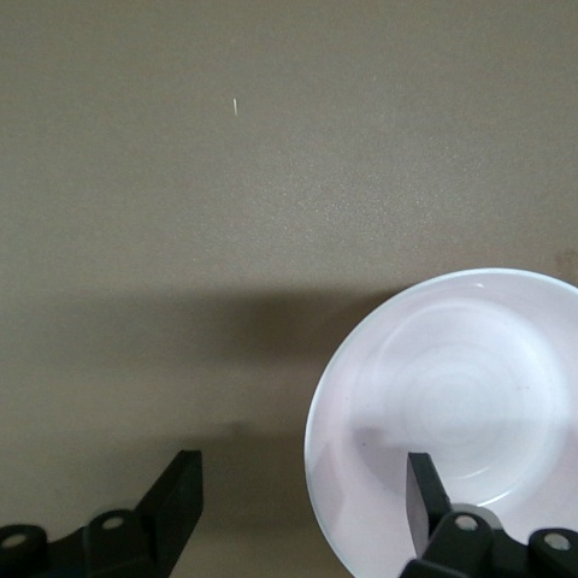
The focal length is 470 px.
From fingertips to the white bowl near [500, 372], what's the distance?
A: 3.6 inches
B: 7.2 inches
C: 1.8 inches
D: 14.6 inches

A: 3.6 inches

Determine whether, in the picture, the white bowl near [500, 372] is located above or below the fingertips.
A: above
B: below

A: above

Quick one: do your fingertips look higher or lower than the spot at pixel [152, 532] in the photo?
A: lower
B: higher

B: higher

